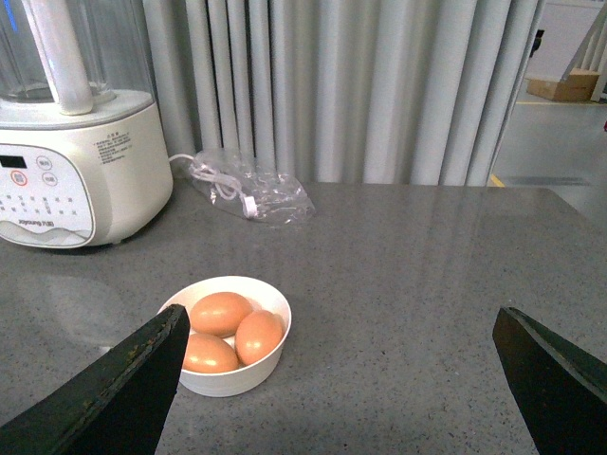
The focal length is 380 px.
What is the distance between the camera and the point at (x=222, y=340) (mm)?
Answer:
326mm.
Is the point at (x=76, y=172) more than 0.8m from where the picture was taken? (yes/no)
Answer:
No.
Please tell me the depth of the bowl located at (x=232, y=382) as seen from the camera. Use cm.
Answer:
29.6cm.
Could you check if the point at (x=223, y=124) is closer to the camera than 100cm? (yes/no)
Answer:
Yes.
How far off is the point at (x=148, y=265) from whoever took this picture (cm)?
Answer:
48.9cm.
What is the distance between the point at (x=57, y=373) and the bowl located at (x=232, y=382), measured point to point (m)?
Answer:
0.174m.
